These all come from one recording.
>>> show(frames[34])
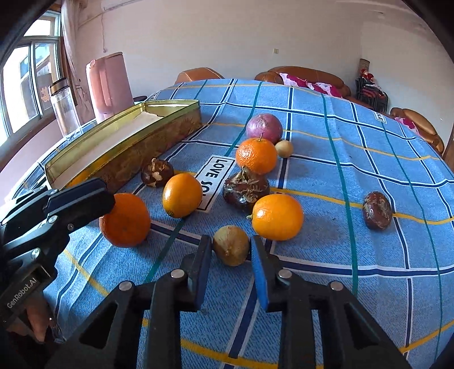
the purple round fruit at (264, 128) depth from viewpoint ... 21 cm.
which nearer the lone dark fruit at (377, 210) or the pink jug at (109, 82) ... The lone dark fruit.
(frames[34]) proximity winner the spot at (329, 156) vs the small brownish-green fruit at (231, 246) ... The small brownish-green fruit at (231, 246).
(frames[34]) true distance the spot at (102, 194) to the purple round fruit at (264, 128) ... 19 cm.
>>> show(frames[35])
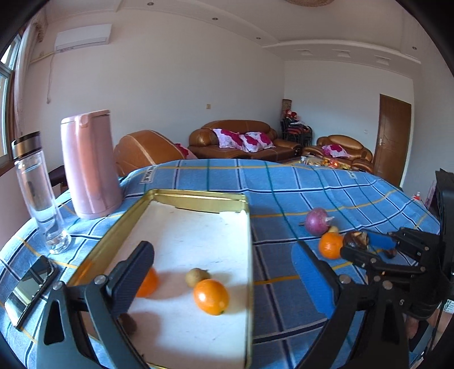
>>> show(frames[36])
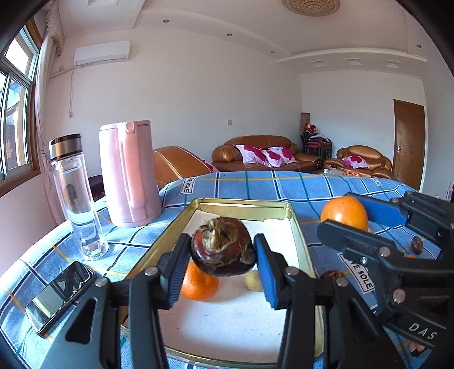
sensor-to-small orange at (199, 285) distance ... 16 cm.
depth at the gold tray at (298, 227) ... 24 cm.
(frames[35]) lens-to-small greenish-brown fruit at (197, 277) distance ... 18 cm.
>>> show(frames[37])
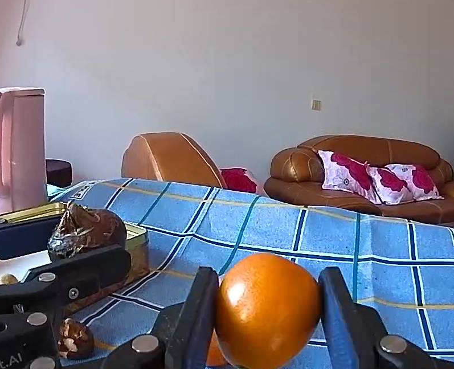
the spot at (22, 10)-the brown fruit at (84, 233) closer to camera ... The brown fruit at (84, 233).
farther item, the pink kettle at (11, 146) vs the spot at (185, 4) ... The spot at (185, 4).
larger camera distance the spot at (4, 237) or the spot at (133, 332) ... The spot at (133, 332).
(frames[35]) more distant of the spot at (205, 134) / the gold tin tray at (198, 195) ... The spot at (205, 134).
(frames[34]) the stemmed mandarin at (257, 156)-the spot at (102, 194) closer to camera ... The spot at (102, 194).
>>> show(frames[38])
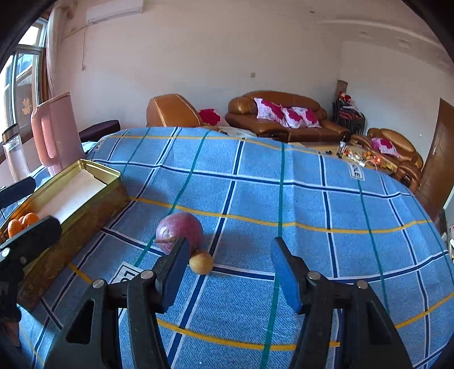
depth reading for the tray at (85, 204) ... 17 cm.
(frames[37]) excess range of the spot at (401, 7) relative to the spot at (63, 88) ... 72 cm.
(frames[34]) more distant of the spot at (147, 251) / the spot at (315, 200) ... The spot at (315, 200).
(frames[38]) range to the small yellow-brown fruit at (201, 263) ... 16 cm.
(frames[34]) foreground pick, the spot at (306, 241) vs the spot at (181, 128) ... The spot at (306, 241).
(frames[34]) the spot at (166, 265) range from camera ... 12 cm.
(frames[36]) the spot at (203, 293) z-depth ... 16 cm.
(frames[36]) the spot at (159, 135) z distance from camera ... 224 cm.
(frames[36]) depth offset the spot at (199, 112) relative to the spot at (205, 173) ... 118 cm.
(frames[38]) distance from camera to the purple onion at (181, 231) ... 16 cm.
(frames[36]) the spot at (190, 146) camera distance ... 255 cm.
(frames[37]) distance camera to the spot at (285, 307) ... 10 cm.
